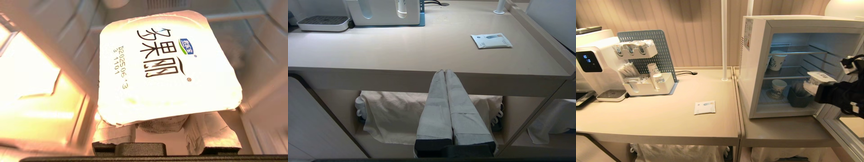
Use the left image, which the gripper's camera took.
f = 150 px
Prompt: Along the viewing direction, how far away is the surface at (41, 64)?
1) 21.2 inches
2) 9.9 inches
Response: 1

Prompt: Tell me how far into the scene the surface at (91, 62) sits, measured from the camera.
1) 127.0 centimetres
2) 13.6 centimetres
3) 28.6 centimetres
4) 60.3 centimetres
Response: 3

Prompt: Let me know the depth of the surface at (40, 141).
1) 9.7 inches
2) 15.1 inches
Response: 2

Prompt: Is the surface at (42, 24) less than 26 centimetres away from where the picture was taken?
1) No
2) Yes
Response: 2

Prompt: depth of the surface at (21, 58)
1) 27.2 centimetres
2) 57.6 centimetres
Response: 2

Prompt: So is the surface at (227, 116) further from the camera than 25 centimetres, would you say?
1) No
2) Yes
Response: 2

